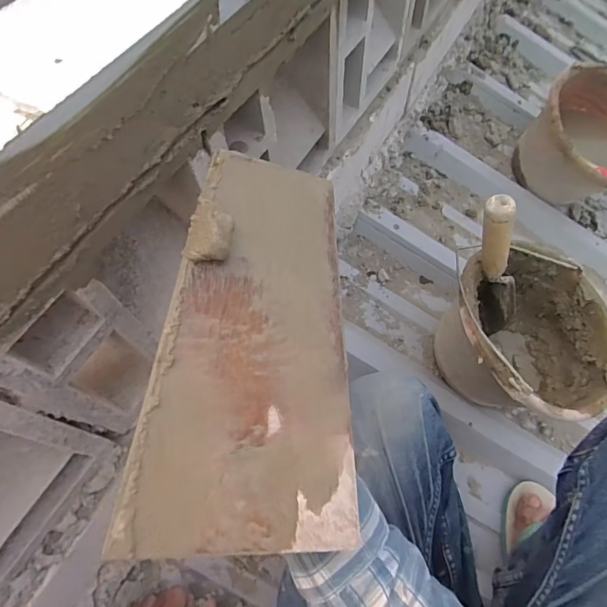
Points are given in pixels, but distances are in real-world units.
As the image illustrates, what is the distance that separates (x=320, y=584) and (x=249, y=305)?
18.7cm

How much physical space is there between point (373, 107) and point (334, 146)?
109 mm

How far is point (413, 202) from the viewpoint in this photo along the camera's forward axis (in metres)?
0.76

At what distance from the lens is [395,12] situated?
0.55m

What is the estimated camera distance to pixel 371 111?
1.994 feet

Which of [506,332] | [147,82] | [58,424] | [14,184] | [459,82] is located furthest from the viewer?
[459,82]

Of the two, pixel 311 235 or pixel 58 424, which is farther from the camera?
pixel 58 424

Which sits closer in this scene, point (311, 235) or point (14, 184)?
point (14, 184)

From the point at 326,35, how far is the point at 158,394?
1.216ft

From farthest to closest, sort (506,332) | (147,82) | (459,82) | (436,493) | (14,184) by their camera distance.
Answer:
(459,82), (506,332), (436,493), (147,82), (14,184)

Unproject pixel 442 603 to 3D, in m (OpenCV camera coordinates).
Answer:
(0.100, 0.212, 0.300)

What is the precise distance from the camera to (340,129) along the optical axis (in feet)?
1.83

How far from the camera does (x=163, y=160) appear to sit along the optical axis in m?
0.30

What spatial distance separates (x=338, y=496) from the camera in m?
0.23

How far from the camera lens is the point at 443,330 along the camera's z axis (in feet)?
2.00

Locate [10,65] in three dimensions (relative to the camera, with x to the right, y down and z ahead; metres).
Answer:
(-0.142, -0.118, 0.231)

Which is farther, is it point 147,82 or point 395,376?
point 395,376

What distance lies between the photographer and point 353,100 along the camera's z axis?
1.826ft

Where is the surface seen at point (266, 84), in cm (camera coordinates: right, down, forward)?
(-2.8, -18.1, 36.1)

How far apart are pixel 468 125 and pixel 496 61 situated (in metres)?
0.20

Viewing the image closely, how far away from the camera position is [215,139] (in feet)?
1.11

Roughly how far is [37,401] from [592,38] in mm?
1369

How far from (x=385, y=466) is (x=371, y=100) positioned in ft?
1.58
